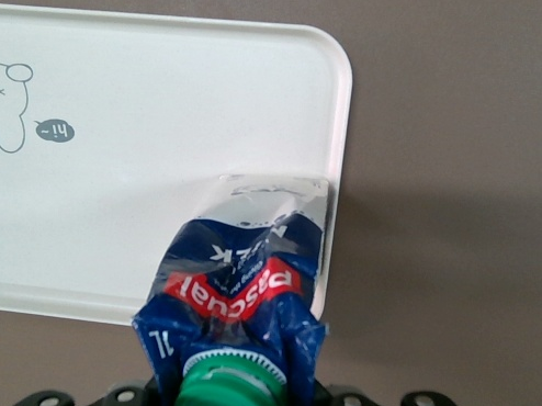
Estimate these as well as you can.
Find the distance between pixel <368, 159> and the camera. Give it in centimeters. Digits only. 29.2
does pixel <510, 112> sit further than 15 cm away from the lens yes
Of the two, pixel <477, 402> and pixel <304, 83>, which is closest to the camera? pixel <304, 83>
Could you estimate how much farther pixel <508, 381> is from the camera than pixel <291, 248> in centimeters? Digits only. 18.7
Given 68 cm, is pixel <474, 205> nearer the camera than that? yes
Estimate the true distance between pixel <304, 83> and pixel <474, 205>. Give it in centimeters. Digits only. 14.4
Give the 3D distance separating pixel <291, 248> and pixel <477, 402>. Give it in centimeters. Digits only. 28.5
